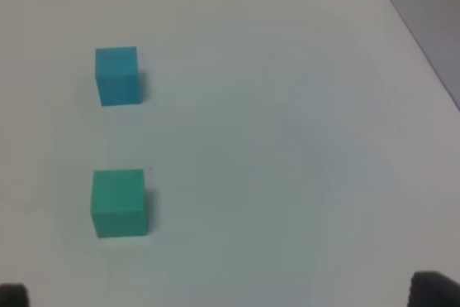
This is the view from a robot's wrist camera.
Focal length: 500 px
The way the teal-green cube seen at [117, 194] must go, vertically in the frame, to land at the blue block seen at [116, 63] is up.
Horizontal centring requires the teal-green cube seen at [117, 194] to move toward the right.
